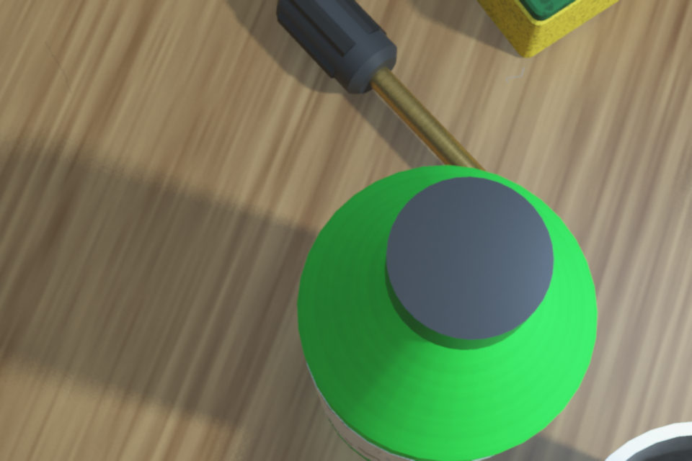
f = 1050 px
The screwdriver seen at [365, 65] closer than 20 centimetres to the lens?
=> No.
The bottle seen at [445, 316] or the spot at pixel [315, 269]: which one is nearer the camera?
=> bottle seen at [445, 316]
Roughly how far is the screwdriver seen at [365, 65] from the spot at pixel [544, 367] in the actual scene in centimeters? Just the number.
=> 16.2
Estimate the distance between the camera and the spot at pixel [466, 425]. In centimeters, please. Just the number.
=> 21.9
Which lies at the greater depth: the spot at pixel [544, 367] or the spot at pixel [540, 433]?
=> spot at pixel [540, 433]
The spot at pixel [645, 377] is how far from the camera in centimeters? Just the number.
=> 34.8
